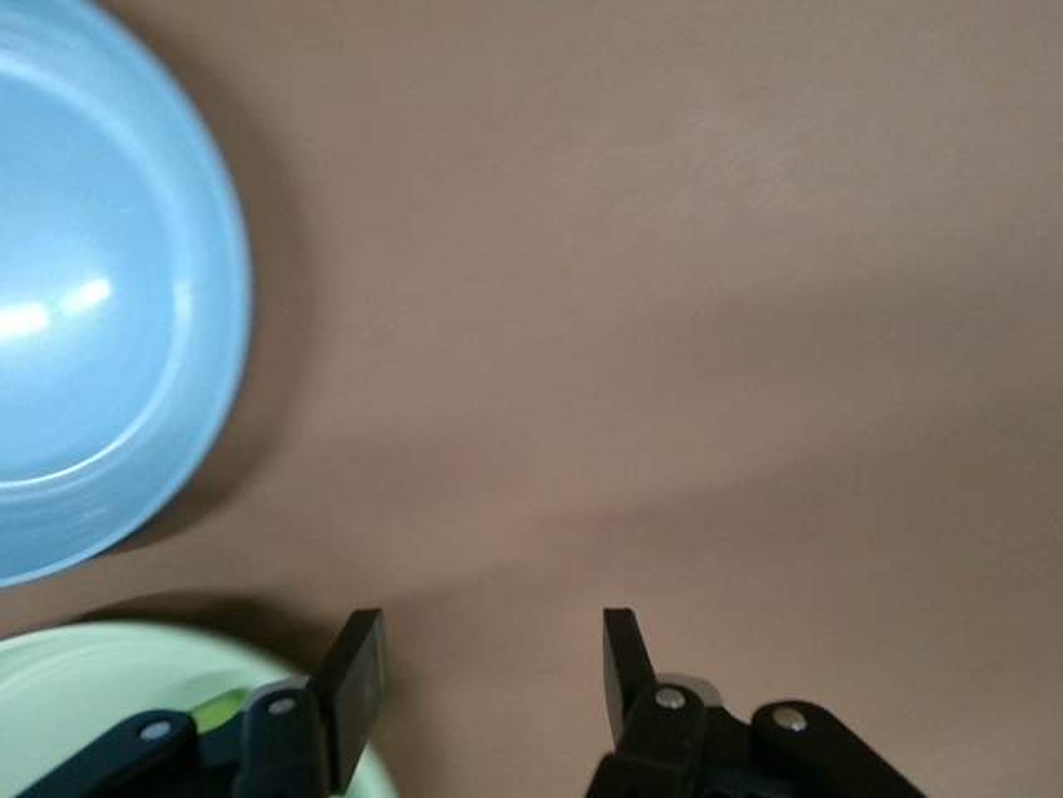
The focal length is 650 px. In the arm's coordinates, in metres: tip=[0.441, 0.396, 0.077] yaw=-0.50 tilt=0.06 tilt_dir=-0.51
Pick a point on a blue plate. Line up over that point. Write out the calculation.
Blue plate: pixel (123, 245)
Going straight down, the gripper lands at: (492, 533)
Error right in the picture ~ -0.124 m
Error up in the picture ~ 0.109 m
Picture right, in the arm's axes = (cos(yaw), sin(yaw)) = (cos(-0.50), sin(-0.50)) = (0.878, -0.479)
Picture up, in the arm's axes = (-sin(yaw), cos(yaw)) = (0.479, 0.878)
Move = error right * picture right + error up * picture up = -0.124 * (0.878, -0.479) + 0.109 * (0.479, 0.878) = (-0.057, 0.155) m
New position = tip + move = (0.441, 0.396) + (-0.057, 0.155) = (0.384, 0.551) m
Length of the move = sqrt((-0.057)**2 + 0.155**2) = 0.165 m
Lined up before the move (within 0.02 m)? 0.165 >= 0.02, so no
